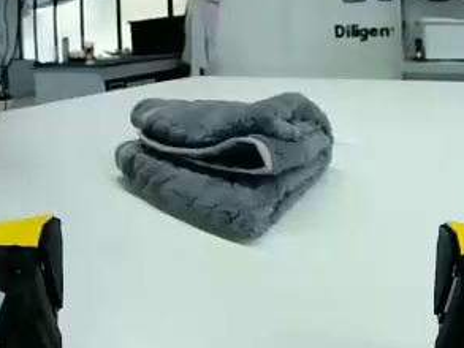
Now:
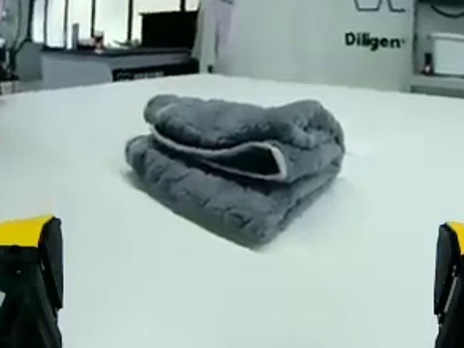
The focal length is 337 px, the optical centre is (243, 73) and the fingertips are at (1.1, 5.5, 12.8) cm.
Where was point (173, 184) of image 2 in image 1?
[162, 185]
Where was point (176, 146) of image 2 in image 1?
[163, 148]
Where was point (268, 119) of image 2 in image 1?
[251, 114]
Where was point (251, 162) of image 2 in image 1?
[236, 157]
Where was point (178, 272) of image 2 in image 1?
[174, 268]
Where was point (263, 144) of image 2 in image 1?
[247, 139]
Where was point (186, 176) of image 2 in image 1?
[174, 177]
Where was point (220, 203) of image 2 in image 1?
[208, 200]
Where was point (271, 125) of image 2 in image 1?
[254, 120]
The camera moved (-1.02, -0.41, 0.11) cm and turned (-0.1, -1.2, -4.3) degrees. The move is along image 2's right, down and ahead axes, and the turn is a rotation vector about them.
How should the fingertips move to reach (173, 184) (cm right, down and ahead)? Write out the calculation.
In image 1: (162, 185)
Lens distortion: too large to triangulate
Estimated depth: about 25.4 cm
Right of the camera: about -5.5 cm
Down from the camera: about 8.8 cm
From the fingertips = (right, down, depth) - fingertips = (-5.5, 8.8, 25.4) - (1.1, 5.5, 12.8) = (-6.6, 3.3, 12.6) cm
Between the fingers? no
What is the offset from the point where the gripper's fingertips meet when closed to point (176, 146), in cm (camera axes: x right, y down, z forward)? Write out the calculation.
In image 1: (163, 148)
Lens distortion: too large to triangulate
Estimated depth: about 27.5 cm
Right of the camera: about -5.6 cm
Down from the camera: about 6.1 cm
From the fingertips = (right, down, depth) - fingertips = (-5.6, 6.1, 27.5) - (1.1, 5.5, 12.8) = (-6.7, 0.6, 14.7) cm
Between the fingers? no
